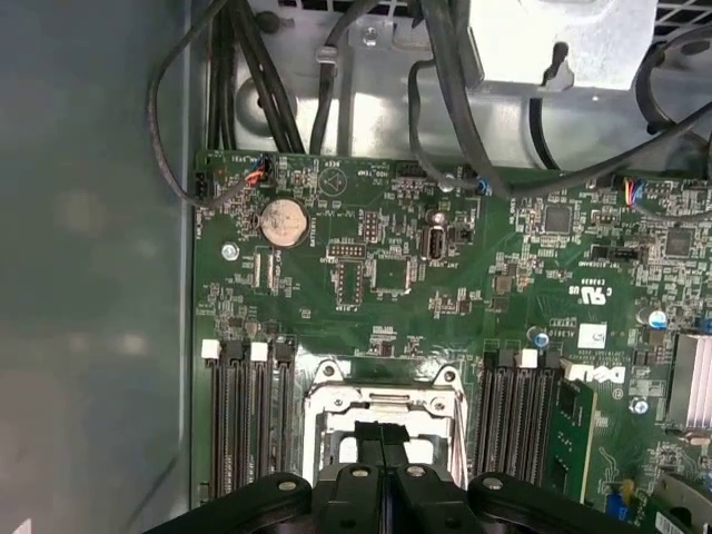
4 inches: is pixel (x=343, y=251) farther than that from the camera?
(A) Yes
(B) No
A
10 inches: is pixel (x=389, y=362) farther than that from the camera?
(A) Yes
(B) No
B
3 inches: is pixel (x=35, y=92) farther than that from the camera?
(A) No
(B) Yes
B
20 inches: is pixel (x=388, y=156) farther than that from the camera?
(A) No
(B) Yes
A
